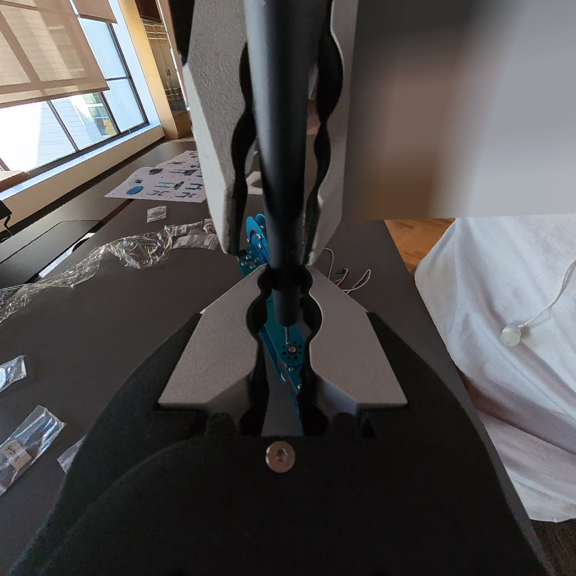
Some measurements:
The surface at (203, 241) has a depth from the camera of 44 cm.
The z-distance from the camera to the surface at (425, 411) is 6 cm.
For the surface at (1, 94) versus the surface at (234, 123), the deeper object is the surface at (1, 94).
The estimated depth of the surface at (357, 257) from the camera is 39 cm.
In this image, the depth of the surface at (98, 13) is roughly 405 cm.
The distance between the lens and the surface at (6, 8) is 287 cm.
